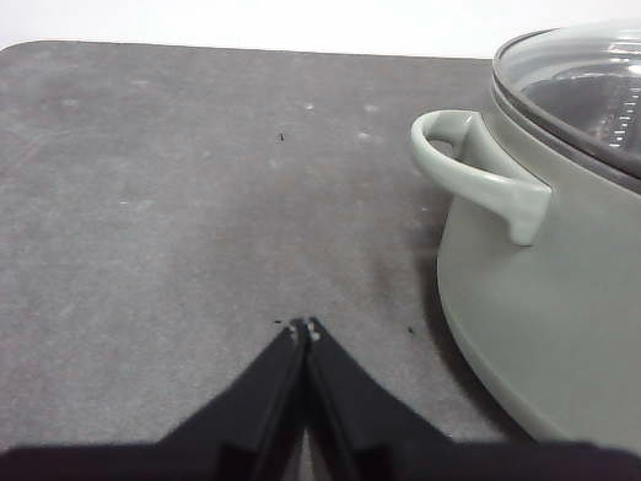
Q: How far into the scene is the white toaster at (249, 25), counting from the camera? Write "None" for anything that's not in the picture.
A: None
